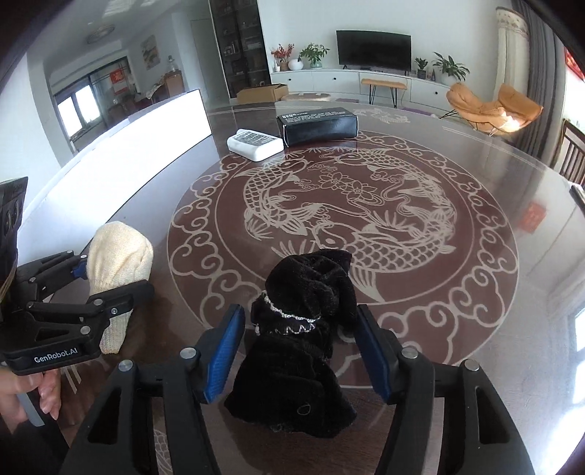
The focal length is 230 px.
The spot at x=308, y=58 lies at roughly 82.2 inches from the camera.
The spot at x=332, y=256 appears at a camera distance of 5.1 inches.
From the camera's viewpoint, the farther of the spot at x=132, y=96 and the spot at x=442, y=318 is the spot at x=132, y=96.
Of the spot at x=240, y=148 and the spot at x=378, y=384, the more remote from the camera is the spot at x=240, y=148.
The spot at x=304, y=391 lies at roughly 3.0 inches from the camera.
